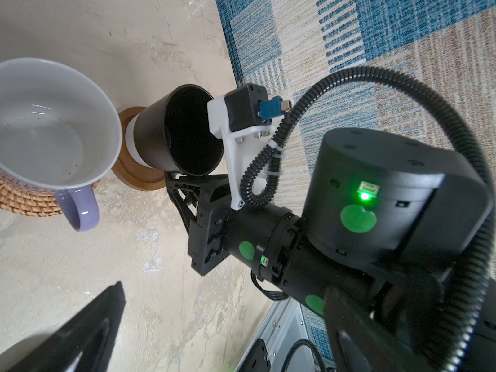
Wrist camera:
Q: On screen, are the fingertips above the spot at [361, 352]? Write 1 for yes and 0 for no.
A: 1
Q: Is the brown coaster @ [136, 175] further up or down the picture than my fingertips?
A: up
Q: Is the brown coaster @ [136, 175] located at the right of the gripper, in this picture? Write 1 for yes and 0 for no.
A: 0
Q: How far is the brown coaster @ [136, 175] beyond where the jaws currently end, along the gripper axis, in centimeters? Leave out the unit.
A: 18.8
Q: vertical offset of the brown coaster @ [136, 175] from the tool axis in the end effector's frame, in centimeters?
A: 3.1 down
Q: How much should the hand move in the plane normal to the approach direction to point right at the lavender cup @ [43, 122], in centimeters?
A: 18.3 to the left, 4.0 up
